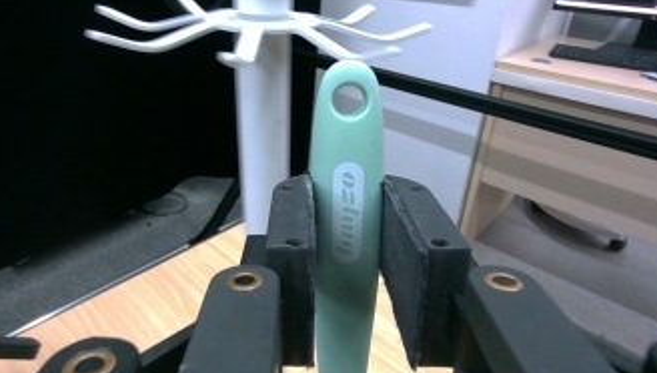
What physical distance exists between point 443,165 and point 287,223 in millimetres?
1533

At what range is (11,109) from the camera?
1.172 metres

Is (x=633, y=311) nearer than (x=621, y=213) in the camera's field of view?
No

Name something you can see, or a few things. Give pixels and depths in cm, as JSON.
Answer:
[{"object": "hooks", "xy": [257, 27], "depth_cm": 13.2}]

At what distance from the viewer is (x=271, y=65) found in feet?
0.507

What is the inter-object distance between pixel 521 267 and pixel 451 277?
173.0cm

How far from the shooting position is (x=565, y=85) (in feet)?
4.005

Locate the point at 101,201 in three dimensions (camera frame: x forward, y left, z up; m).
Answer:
(1.523, 0.818, -0.054)

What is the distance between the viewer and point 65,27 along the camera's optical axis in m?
1.202

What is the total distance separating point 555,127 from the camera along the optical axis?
39.22 inches

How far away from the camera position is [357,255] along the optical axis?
0.111m

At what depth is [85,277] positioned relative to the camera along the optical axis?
4.766ft

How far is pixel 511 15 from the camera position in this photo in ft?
4.231

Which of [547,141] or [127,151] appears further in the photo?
[127,151]

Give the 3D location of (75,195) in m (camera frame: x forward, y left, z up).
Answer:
(1.434, 0.863, -0.031)

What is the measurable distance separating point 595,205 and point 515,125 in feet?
1.077

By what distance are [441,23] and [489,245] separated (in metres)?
0.873

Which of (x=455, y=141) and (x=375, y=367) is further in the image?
(x=455, y=141)
